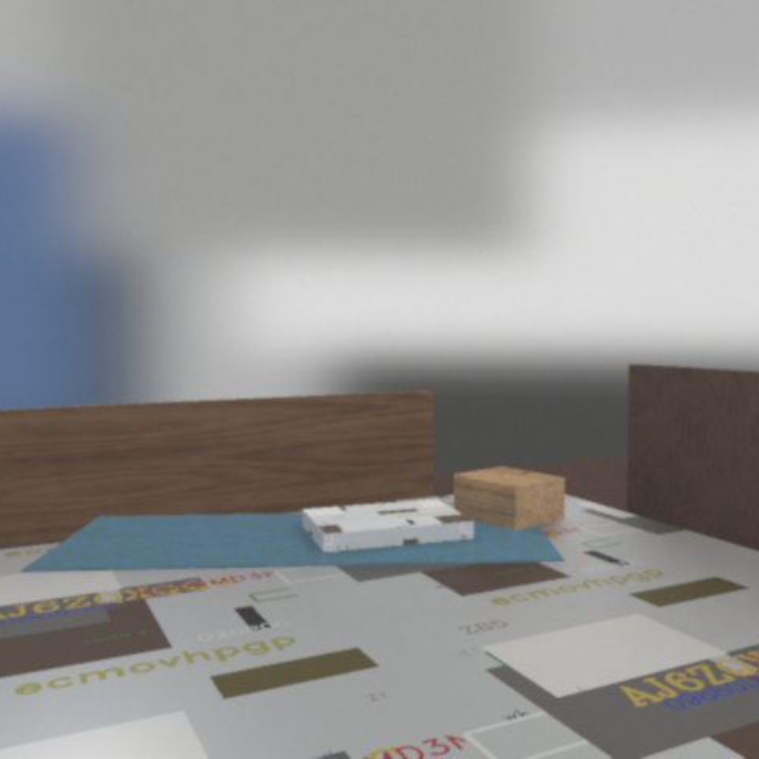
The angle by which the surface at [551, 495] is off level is 90 degrees.
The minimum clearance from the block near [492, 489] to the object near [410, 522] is 2.1 cm.
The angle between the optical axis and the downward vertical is 86 degrees.
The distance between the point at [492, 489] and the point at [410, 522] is 12.5 cm.
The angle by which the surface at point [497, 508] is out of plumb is 0 degrees.
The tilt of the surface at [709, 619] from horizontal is 0 degrees.
